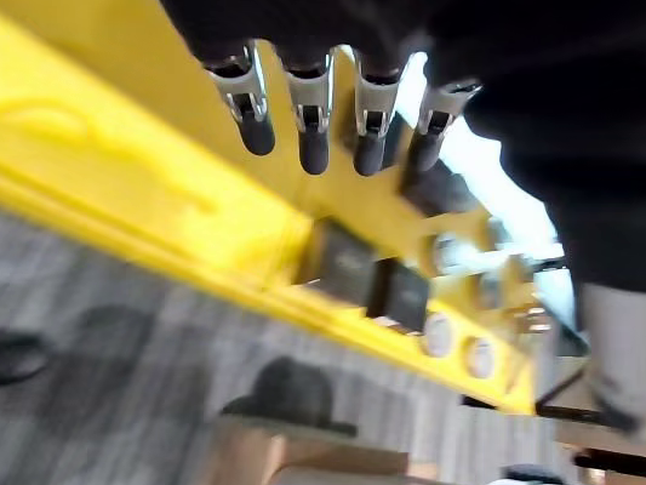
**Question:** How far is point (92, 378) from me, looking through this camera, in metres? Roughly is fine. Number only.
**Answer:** 0.62

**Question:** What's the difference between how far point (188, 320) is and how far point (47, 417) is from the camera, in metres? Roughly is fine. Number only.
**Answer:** 0.15

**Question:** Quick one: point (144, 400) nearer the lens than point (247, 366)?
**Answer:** Yes

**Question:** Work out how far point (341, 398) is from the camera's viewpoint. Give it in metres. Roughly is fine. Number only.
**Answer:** 0.93

